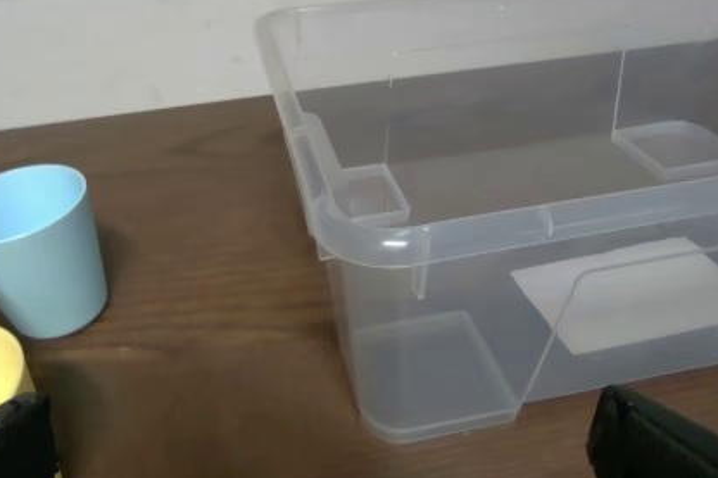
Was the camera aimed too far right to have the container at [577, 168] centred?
no
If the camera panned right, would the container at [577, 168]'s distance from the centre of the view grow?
no
